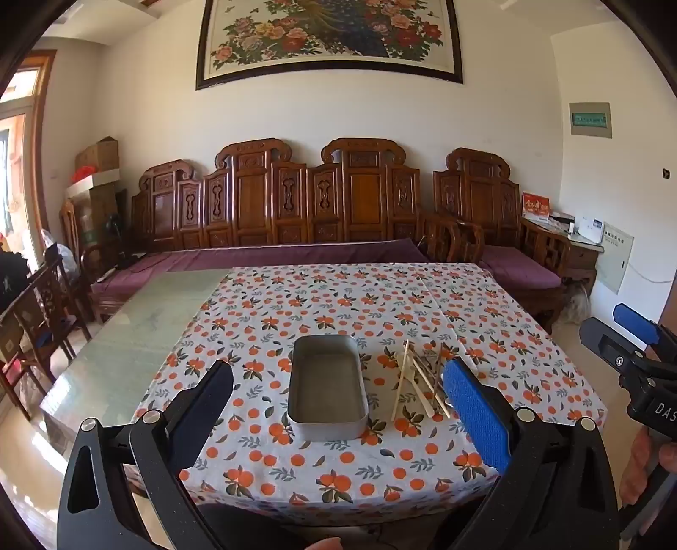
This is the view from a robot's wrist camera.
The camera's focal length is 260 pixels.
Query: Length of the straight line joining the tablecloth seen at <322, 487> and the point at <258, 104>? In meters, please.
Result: 1.850 meters
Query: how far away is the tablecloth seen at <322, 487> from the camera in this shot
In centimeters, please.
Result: 28.7 centimeters
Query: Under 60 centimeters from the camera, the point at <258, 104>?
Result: no
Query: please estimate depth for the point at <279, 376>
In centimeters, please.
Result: 48.6 centimeters
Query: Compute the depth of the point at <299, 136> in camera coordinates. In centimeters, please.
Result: 142.6 centimeters
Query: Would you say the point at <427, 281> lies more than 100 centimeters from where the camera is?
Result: no
